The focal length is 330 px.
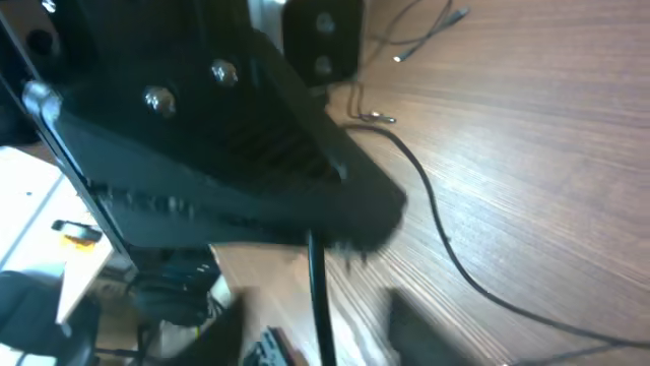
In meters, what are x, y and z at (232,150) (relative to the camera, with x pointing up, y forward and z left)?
(0.007, 0.077, 0.021)

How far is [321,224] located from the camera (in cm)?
7.3

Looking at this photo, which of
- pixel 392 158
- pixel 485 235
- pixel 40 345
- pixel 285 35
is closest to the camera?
pixel 285 35

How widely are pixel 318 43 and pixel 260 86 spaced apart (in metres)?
0.07

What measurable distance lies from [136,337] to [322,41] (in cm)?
278.3

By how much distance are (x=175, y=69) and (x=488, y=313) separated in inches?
15.60

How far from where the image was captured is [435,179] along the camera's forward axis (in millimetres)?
485

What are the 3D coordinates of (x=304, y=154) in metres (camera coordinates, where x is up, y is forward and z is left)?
(0.007, 0.081, 0.004)

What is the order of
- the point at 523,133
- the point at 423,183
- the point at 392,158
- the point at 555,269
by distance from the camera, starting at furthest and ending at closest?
the point at 392,158 → the point at 423,183 → the point at 523,133 → the point at 555,269

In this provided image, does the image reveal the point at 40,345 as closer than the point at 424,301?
No

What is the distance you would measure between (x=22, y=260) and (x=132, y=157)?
2.68 metres

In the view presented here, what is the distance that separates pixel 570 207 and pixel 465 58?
30.7 centimetres

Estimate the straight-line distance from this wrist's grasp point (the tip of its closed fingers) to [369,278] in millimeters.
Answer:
411

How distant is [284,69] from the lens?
9.7 centimetres

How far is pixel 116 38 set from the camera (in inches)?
3.49

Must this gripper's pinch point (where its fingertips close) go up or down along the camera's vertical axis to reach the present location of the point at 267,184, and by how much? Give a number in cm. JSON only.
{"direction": "up", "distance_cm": 3.4}

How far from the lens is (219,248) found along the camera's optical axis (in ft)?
2.63

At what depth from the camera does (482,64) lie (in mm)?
522

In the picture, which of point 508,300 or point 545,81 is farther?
point 545,81

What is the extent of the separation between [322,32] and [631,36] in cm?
46.1

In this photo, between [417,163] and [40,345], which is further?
[40,345]

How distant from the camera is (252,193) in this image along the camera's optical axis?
72 millimetres

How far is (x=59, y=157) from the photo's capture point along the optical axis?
0.09 meters

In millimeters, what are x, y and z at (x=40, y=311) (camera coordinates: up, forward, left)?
(-773, 1953, 1686)

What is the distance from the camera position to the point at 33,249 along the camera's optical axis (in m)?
2.01

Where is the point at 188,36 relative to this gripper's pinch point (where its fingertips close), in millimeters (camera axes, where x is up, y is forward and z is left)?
(78, 2, 39)

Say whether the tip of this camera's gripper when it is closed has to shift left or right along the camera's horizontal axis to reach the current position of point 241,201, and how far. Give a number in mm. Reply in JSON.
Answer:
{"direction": "left", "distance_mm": 18}
